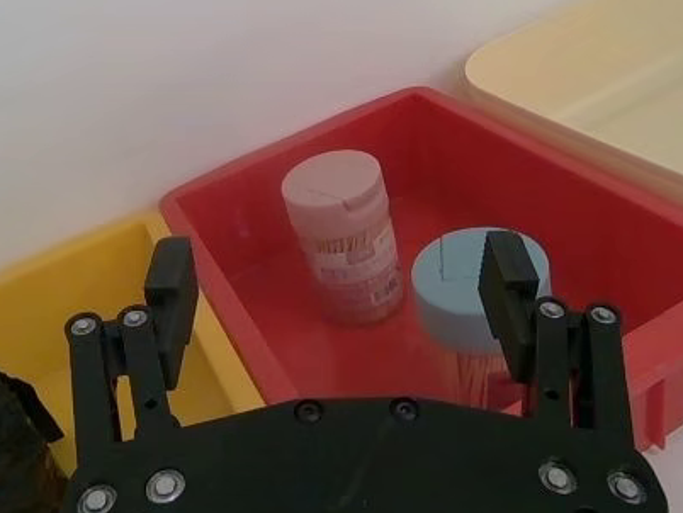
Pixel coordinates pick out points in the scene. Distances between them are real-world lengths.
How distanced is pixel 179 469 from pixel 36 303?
0.964ft

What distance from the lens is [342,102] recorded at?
16.77 inches

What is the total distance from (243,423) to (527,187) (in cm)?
27.5

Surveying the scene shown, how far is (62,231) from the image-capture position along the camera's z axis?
36.9 centimetres

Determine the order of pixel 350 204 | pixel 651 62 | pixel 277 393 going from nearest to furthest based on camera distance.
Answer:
pixel 277 393 → pixel 350 204 → pixel 651 62

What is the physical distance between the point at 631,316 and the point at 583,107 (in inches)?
9.24

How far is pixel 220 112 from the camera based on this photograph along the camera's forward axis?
39.0 centimetres

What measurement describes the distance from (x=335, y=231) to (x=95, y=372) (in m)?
0.201

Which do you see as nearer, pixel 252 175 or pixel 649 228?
pixel 649 228

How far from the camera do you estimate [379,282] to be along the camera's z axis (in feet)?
1.175

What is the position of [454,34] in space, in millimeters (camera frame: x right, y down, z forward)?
(78, -152, 449)

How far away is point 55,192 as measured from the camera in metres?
0.361

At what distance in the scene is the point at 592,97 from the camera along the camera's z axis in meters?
0.505

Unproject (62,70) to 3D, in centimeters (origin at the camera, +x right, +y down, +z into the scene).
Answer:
(-14.8, -9.8, 34.2)

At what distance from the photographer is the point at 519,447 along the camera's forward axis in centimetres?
11.3

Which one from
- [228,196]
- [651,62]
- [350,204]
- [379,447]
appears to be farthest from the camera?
[651,62]

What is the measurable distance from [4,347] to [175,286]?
0.853 ft

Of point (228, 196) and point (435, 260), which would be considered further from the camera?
point (228, 196)

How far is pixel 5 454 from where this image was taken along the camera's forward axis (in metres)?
0.177

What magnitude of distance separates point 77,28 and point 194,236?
4.98 inches

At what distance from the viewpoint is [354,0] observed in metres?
0.406

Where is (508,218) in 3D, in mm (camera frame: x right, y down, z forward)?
(95, -22, 383)
